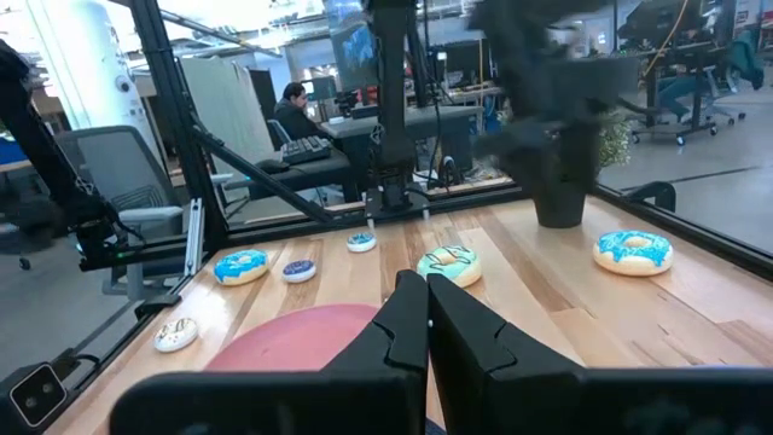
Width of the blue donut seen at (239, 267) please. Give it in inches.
Approximately 3.2in.
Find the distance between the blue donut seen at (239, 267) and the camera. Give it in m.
About 0.606m.
